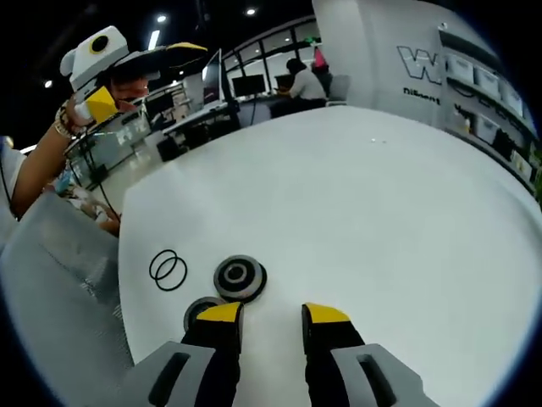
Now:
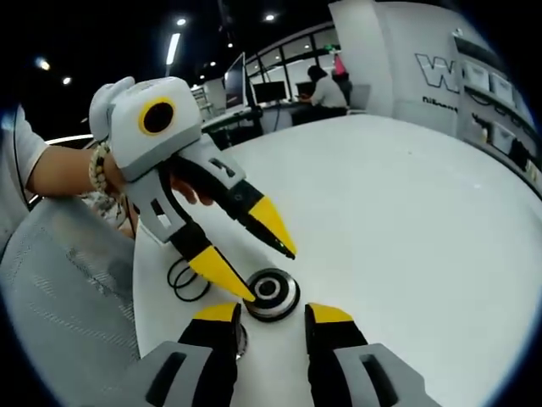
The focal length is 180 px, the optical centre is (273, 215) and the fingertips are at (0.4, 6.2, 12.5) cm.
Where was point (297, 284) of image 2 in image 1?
[264, 269]
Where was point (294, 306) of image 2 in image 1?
[261, 289]
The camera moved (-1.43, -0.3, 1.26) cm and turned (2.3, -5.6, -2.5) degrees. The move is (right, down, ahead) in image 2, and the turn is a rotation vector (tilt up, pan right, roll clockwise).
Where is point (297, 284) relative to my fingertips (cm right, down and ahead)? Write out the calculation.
In image 1: (264, 269)
Lens distortion: too large to triangulate
Estimated depth ≈ 13.1 cm
Right of the camera ≈ 1.9 cm
Down from the camera ≈ 5.3 cm
Offset = (right, down, depth) − fingertips = (1.9, 5.3, 13.1) − (0.4, 6.2, 12.5) = (1.5, -0.9, 0.6) cm
Between the fingers? maybe
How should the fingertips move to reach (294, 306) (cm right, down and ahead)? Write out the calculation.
In image 1: (261, 289)
Lens distortion: too large to triangulate
Estimated depth ≈ 11.8 cm
Right of the camera ≈ 1.6 cm
Down from the camera ≈ 6.5 cm
Offset = (right, down, depth) − fingertips = (1.6, 6.5, 11.8) − (0.4, 6.2, 12.5) = (1.2, 0.3, -0.7) cm
Between the fingers? yes
